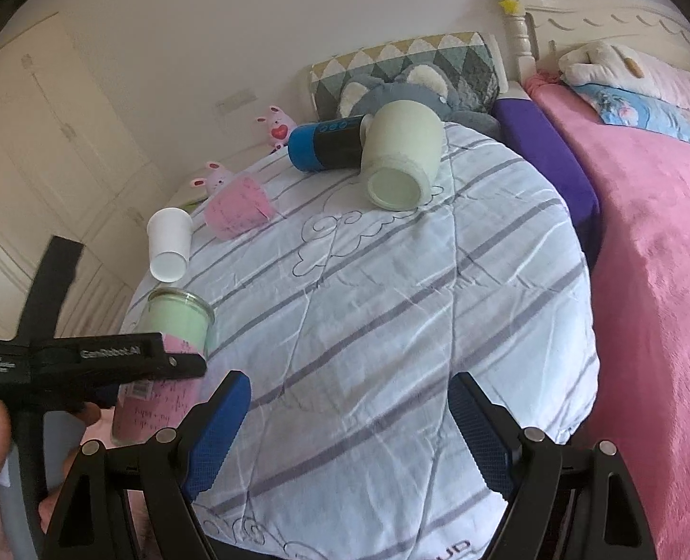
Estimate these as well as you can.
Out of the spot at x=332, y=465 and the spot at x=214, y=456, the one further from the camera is the spot at x=332, y=465.
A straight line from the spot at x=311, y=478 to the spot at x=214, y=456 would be 87 mm long.
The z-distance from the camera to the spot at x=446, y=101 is 743 mm.
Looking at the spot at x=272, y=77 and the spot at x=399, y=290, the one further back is the spot at x=272, y=77.
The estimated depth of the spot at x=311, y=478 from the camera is 138 mm.
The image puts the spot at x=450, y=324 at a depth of 171 mm.
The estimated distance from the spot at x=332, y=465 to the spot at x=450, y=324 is 109 mm.
